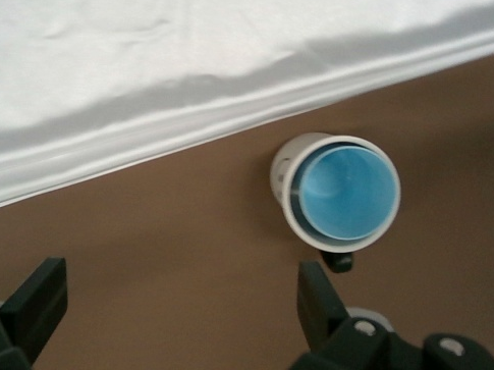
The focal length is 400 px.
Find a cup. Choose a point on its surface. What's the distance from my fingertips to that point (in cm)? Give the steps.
Where the fingertips would meet: at (183, 279), depth ≈ 16.4 cm
Cup: at (334, 183), depth ≈ 38.6 cm
Ahead = object depth − fingertip depth = 38.6 − 16.4 = 22.2 cm
Right of the fingertips ≈ 13.4 cm
Down from the fingertips ≈ -0.9 cm
Total distance = √(ahead² + right² + down²) = √(22.2² + 13.4² + (-0.9)²) = 25.9 cm
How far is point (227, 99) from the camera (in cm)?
38.6
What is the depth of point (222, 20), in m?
0.382
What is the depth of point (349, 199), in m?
0.368
